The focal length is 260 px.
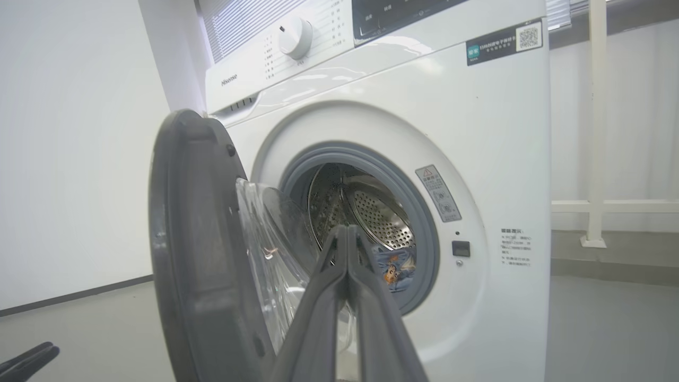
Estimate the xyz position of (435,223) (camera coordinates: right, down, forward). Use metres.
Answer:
(0.136, 0.014, 0.362)

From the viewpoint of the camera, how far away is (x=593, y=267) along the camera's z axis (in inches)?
35.07

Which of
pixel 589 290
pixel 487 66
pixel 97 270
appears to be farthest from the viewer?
pixel 97 270

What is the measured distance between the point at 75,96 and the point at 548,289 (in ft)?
7.333

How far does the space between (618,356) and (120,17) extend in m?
2.581

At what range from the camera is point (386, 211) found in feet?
2.655

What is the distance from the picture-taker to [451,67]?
275mm

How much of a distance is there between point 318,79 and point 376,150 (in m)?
0.133

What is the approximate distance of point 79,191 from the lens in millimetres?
1593

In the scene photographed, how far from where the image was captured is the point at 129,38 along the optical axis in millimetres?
1449

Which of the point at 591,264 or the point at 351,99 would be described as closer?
the point at 351,99

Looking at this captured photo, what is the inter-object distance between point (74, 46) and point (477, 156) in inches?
82.57

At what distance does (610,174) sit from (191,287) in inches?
53.52

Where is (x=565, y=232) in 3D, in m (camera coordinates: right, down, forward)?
(0.982, 0.082, 1.092)

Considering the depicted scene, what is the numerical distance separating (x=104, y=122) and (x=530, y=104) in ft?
7.048

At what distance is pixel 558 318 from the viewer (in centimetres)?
77.4

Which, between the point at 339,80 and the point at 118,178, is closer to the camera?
the point at 339,80

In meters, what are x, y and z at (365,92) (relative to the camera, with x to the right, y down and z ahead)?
(0.036, -0.158, 0.339)

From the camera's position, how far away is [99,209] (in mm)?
1648

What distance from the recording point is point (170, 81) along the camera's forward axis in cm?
169.8

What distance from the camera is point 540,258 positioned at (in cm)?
28.4

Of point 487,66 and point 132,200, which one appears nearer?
point 487,66

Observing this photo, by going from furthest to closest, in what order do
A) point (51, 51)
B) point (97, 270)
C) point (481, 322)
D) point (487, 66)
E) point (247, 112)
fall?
point (97, 270), point (51, 51), point (247, 112), point (481, 322), point (487, 66)
